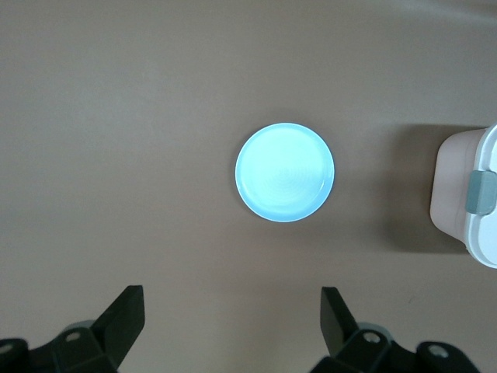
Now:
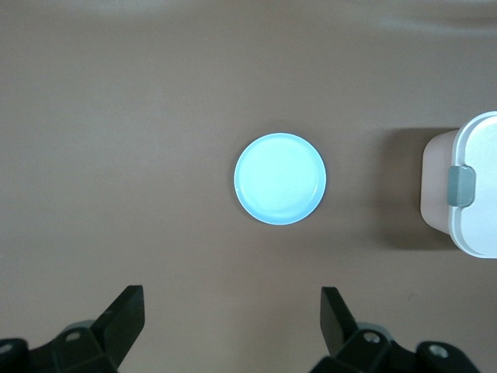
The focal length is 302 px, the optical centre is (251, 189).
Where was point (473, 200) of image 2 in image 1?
[493, 208]
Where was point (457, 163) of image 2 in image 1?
[480, 168]
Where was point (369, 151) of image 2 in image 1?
[381, 147]
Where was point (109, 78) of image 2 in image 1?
[99, 51]
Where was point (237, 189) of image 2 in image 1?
[238, 182]
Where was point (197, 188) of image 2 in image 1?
[194, 179]
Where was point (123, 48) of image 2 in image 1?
[115, 17]
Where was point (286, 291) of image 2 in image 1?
[285, 291]
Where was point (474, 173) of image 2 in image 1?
out of view
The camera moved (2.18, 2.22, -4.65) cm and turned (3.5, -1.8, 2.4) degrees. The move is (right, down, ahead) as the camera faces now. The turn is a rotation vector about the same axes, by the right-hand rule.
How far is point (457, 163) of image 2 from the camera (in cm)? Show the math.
Match in image 1: (480, 168)
Lens distortion: small
Without the rotation = (480, 168) rotated by (-3.5, 1.8, -2.4) degrees = (494, 176)
Disparity in x = 494 - 457 = 37 px
Pixels from centre = 494 - 251 = 243 px
Depth = (focal length · move right - pixels from centre · move ahead) / disparity = (302 · 2.18 - 243 · (-4.65)) / 37 = (658.36 - (-1129.95)) / 37 = 1788.31 / 37 = 48.3 cm
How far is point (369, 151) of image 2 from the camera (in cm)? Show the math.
Match in image 1: (381, 147)
Lens distortion: small
Without the rotation = (381, 147) rotated by (-3.5, 1.8, -2.4) degrees = (390, 160)
Disparity in x = 390 - 369 = 21 px
Pixels from centre = 390 - 251 = 139 px
Depth = (focal length · move right - pixels from centre · move ahead) / disparity = (302 · 2.18 - 139 · (-4.65)) / 21 = (658.36 - (-646.35)) / 21 = 1304.71 / 21 = 62.1 cm
